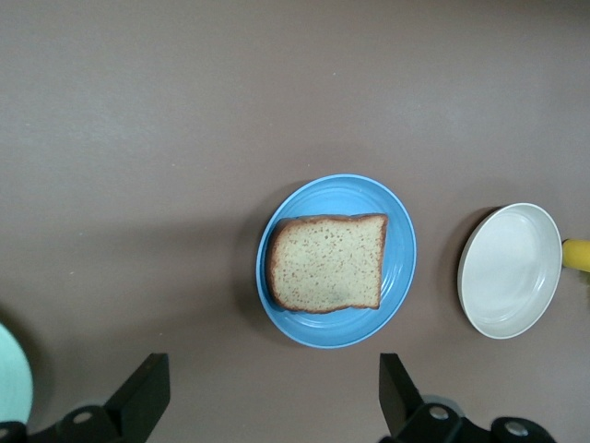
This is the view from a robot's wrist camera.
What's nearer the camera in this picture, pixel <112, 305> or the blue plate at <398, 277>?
Pixel <112, 305>.
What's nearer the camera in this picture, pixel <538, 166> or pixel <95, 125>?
Pixel <95, 125>.
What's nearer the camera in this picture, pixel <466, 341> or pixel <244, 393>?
Pixel <244, 393>.
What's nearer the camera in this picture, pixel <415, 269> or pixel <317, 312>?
Pixel <317, 312>.
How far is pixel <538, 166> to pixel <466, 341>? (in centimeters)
About 28.0 cm.
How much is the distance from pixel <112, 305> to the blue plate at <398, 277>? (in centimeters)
About 31.8 cm.
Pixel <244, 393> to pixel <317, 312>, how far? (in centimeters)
About 12.6 cm.
